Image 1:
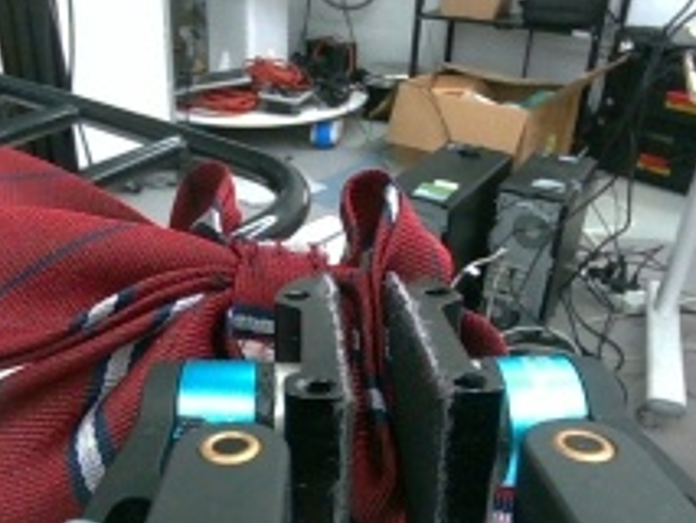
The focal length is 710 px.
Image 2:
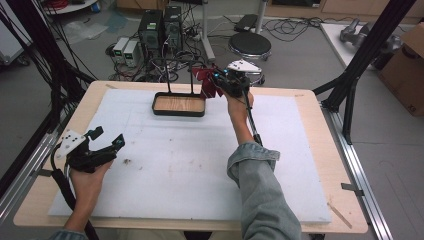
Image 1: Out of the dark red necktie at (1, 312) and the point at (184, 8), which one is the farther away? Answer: the point at (184, 8)
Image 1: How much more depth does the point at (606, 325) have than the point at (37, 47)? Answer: roughly 63 centimetres
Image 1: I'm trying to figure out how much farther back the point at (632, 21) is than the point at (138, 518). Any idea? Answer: roughly 275 centimetres
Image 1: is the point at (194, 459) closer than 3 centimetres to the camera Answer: no
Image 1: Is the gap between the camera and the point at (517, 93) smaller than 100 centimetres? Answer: no
